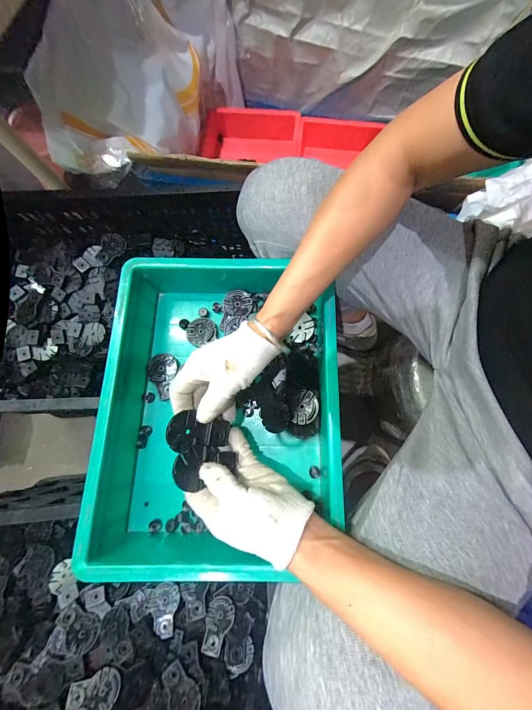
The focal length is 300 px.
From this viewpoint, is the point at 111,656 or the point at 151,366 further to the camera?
the point at 111,656

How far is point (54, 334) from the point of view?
57.7 centimetres

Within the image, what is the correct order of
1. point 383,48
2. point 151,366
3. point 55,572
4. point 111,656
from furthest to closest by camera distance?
point 383,48, point 55,572, point 111,656, point 151,366

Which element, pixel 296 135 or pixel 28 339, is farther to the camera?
pixel 296 135

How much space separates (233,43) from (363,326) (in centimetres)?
77.8

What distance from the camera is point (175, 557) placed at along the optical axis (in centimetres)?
34.0

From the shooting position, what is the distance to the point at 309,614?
0.287m

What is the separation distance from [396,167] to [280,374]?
0.275 m

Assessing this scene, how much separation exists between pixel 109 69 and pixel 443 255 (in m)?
0.674

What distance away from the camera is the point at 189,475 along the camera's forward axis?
0.319 m

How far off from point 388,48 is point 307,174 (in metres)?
0.628

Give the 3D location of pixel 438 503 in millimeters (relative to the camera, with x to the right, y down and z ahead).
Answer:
(182, 150, 324)

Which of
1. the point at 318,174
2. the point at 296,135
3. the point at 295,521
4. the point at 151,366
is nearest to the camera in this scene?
the point at 295,521

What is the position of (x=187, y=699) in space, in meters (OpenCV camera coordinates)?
(-0.098, 0.445, 0.464)

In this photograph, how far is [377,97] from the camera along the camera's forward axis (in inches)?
28.03

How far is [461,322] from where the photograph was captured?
371 millimetres

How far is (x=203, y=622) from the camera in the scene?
1.648 feet

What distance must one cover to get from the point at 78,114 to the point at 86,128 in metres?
0.021

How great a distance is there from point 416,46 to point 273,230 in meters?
0.684

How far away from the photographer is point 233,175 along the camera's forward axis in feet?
1.948

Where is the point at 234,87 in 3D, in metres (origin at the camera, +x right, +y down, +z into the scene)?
(-0.084, -0.738, 0.765)

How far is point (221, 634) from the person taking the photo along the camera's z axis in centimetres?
48.9

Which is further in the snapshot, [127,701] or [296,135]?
[296,135]
